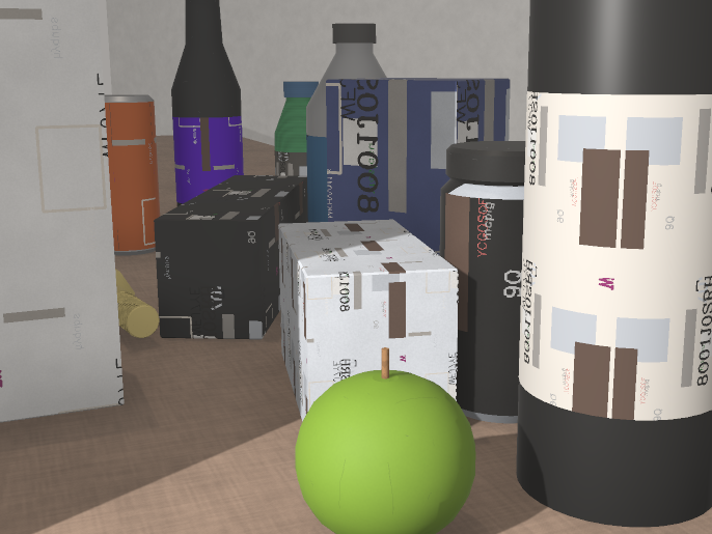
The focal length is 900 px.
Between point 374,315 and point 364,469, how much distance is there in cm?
10.8

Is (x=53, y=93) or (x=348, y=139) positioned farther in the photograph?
(x=348, y=139)

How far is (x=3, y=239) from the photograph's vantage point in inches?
15.81

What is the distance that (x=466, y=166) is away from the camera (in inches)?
15.35

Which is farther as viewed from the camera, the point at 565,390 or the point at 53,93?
the point at 53,93

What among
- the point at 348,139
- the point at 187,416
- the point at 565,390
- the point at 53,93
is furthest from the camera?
the point at 348,139

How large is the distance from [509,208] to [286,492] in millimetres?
147

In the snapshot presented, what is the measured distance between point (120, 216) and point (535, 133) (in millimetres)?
519

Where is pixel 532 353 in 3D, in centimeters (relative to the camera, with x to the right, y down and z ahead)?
(6.5, 3.2, 33.0)

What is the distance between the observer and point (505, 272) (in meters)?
0.388

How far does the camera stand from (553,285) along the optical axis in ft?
1.033

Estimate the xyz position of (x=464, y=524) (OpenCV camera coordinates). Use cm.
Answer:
(3.8, 9.1, 32.1)

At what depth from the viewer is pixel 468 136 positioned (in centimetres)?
49.2

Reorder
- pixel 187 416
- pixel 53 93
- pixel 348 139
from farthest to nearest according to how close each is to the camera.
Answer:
pixel 348 139, pixel 187 416, pixel 53 93

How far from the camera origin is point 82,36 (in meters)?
0.396

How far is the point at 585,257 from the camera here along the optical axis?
0.996 feet

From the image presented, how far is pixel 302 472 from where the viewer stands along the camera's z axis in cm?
29.7

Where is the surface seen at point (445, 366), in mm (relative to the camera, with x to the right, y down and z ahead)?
(39, 43, 391)

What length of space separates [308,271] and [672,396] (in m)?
0.153

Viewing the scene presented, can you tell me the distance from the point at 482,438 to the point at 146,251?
0.461 metres

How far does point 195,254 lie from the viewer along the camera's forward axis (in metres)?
0.529

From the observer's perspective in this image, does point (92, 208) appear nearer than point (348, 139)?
Yes

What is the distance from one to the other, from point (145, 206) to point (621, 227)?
21.52 inches
